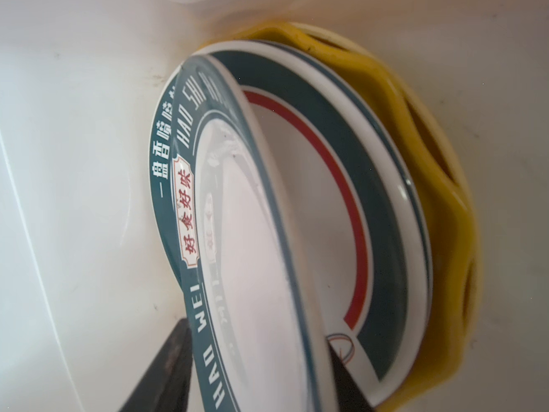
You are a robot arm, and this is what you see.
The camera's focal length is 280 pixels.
[request] If this picture were projected onto a screen, which side would the white plastic bin seen at (15, 40) be on for the audience in front: right or left?
[reply] left
[request] Is a rightward sweep from the image centre the one that risks meeting the white plastic bin seen at (15, 40)?
[reply] no
